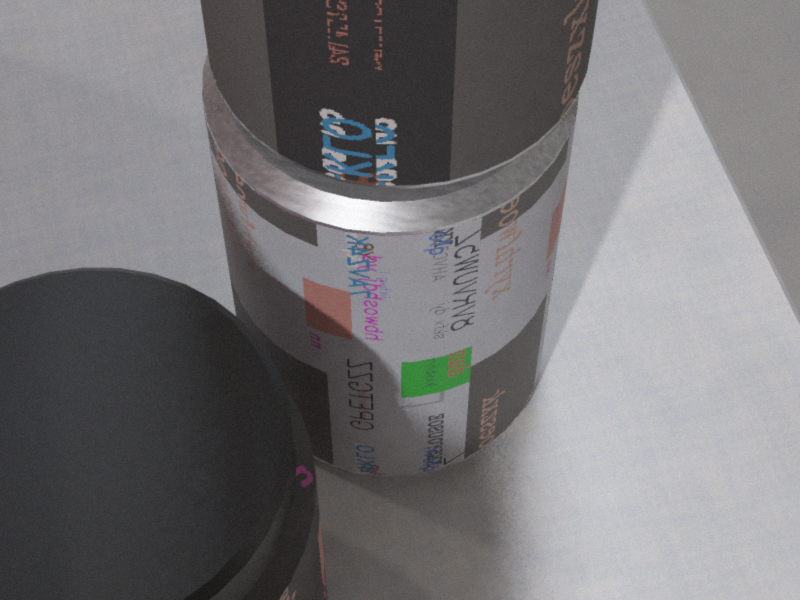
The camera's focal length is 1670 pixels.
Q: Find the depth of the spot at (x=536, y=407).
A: roughly 41.0 centimetres
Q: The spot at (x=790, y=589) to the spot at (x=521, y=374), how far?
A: roughly 7.9 centimetres
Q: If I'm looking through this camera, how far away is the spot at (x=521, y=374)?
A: roughly 38.4 centimetres
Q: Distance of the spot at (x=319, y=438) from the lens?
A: roughly 38.7 centimetres
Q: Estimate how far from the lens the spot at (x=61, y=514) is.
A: roughly 28.9 centimetres
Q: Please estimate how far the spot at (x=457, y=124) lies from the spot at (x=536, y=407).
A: roughly 13.4 centimetres
